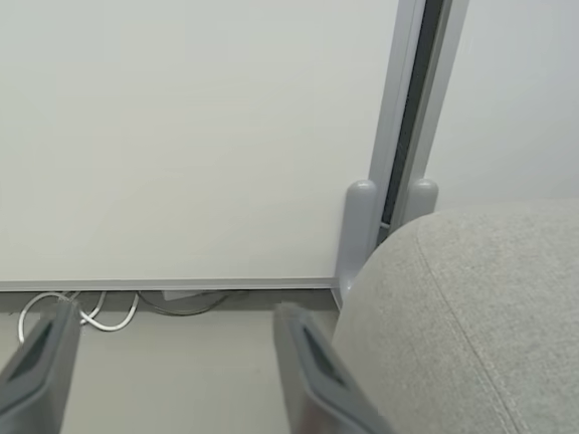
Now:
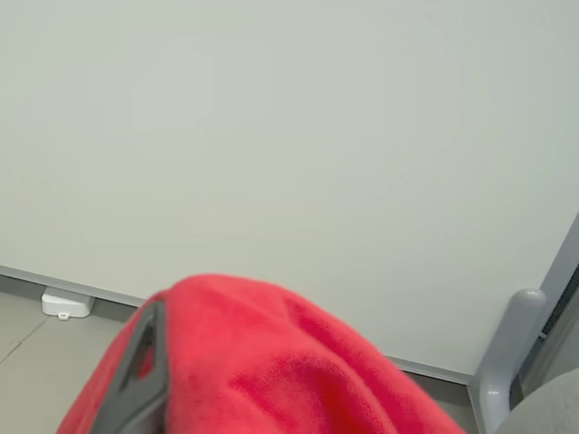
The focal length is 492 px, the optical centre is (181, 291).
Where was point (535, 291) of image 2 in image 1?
[365, 182]
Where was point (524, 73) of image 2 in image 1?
out of view
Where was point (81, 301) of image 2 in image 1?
out of view
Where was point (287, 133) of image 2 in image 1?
[93, 69]
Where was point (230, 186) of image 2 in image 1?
[52, 139]
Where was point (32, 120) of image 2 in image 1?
out of view
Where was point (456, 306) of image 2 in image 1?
[301, 214]
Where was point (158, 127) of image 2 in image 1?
out of view
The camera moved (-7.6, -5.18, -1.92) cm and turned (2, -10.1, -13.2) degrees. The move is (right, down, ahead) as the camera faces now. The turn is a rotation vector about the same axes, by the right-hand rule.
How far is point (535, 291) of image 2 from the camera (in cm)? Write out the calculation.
In image 1: (365, 182)
Lens distortion: too large to triangulate
Depth by eye: about 62.6 cm
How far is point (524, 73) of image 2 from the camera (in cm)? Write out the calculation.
In image 1: out of view, so can't triangulate
Depth by eye: about 51.0 cm
